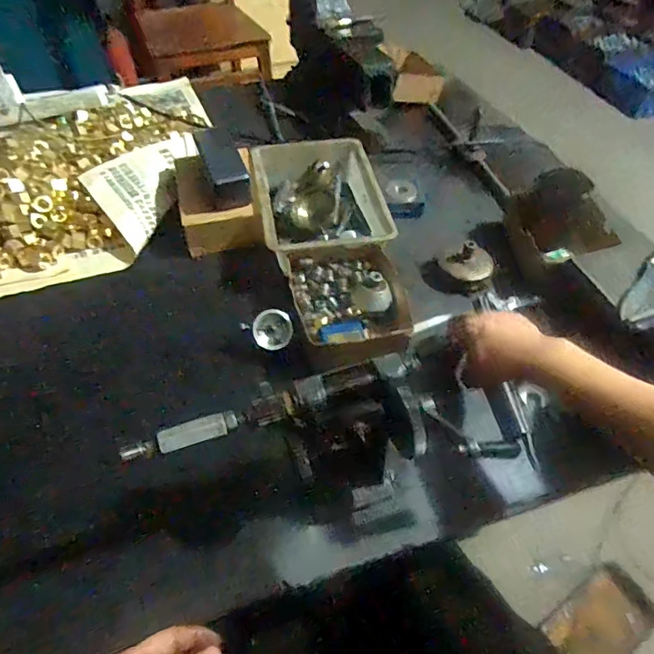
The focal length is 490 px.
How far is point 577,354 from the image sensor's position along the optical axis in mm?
431

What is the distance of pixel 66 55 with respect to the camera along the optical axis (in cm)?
169.3

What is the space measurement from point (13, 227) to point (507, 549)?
45.07 inches

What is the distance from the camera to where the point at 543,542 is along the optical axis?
3.531 ft

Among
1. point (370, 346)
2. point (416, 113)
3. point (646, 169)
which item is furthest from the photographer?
point (646, 169)

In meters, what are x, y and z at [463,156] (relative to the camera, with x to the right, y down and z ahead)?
(0.239, -0.299, 0.858)

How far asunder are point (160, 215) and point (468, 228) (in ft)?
1.591

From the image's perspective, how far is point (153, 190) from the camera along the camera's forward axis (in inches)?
29.37

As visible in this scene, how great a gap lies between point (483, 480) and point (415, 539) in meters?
0.095

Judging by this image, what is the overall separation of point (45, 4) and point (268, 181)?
142.5 cm

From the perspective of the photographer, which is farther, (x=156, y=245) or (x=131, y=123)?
(x=131, y=123)

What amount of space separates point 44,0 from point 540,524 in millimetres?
2104

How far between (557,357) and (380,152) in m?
0.611

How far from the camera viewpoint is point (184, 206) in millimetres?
691

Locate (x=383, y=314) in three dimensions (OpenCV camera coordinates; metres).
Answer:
(0.072, -0.016, 0.615)

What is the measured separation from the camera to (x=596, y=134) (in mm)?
1592

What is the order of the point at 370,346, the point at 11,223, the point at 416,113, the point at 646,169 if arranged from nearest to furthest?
the point at 370,346 < the point at 11,223 < the point at 416,113 < the point at 646,169

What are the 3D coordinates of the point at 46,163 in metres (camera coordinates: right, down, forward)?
(-0.432, -0.251, 0.752)

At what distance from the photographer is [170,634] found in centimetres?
35.4

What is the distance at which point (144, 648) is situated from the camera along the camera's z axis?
1.103ft

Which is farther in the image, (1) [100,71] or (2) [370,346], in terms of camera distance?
(1) [100,71]

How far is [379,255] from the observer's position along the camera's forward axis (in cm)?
63.9

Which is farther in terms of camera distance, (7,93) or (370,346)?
(7,93)
